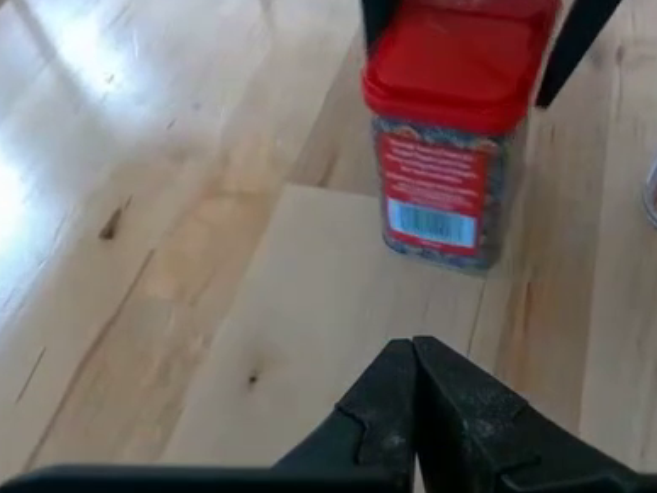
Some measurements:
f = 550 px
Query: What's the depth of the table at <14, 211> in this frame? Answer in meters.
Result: 0.27 m
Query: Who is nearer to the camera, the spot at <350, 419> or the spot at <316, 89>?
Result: The spot at <350, 419>
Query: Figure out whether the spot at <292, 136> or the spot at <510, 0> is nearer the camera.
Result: The spot at <510, 0>
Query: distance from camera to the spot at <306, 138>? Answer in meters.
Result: 0.26 m
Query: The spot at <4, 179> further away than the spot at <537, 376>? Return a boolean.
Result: True
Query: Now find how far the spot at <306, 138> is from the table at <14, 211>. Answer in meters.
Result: 0.14 m
